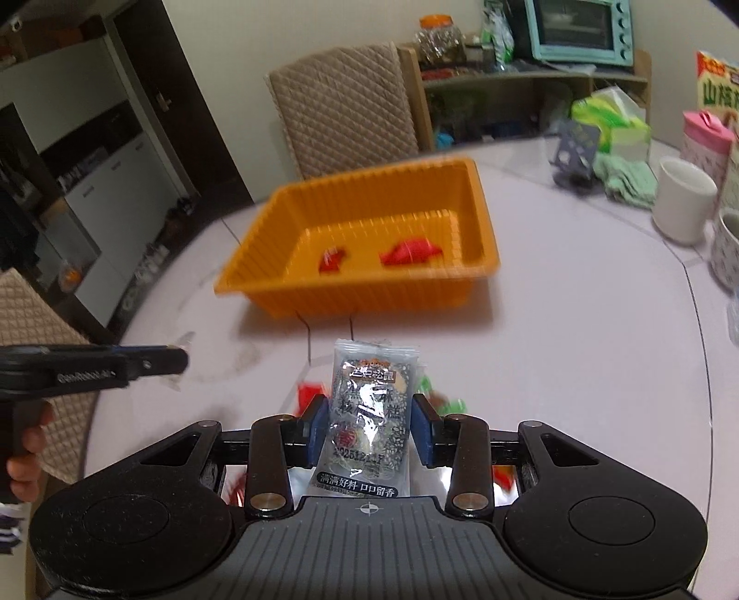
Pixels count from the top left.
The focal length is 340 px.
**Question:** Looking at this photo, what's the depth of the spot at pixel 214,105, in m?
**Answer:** 1.089 m

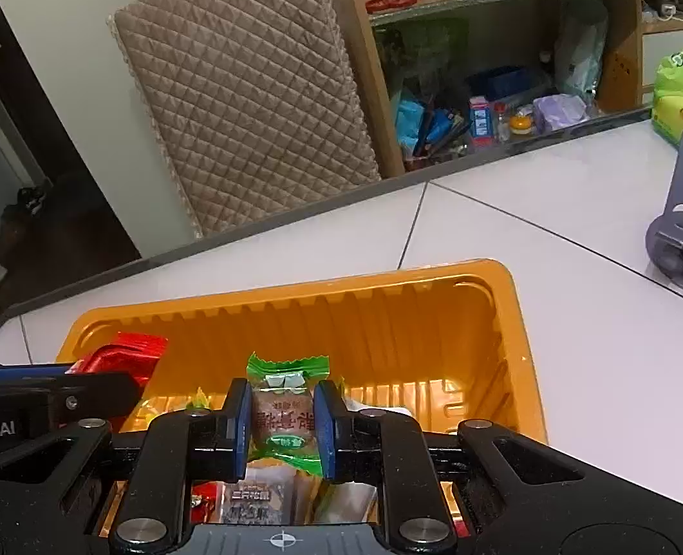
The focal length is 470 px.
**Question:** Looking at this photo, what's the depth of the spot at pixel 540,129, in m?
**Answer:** 0.928 m

